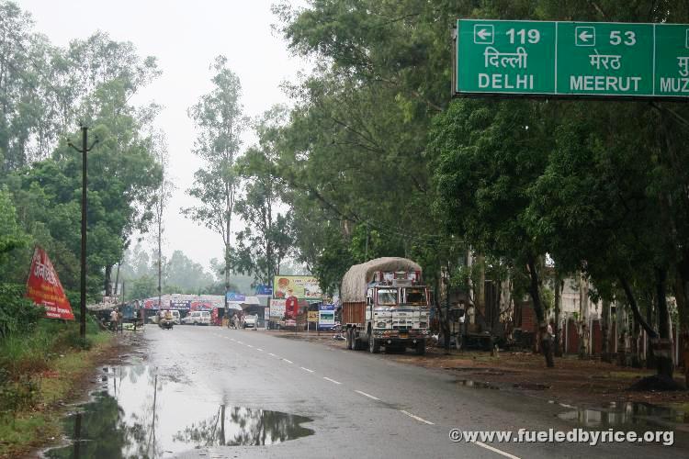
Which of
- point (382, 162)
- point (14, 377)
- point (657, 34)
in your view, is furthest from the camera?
point (382, 162)

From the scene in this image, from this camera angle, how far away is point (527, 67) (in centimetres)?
1636

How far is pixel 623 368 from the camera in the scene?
3444 centimetres

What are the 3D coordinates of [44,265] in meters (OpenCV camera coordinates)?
(-9.06, 1.10, 27.20)

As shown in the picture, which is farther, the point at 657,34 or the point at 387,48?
the point at 387,48

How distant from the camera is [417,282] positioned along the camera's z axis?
41.0 m

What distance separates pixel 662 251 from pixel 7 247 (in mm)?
17217

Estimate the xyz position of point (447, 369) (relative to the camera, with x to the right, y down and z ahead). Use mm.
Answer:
(3663, 4965, 31906)

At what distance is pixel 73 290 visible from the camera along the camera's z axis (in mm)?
52250

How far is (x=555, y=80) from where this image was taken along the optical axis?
53.6ft

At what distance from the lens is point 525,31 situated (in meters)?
16.4

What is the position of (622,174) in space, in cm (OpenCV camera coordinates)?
(666, -131, 2156)

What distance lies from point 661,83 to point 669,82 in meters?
0.14

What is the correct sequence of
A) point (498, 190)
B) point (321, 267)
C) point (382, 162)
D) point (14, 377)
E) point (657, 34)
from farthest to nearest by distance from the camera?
point (321, 267) > point (382, 162) > point (498, 190) > point (14, 377) > point (657, 34)

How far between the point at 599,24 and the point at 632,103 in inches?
169

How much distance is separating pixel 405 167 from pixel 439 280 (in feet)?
35.3

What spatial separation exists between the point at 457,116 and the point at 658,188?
27.1 feet

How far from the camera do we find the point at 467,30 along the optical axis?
16359mm

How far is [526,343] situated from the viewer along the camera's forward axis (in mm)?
51156

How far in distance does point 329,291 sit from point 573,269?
156 feet

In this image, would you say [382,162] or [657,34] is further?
[382,162]

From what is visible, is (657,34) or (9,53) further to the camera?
(9,53)

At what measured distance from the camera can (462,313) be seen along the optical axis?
171ft
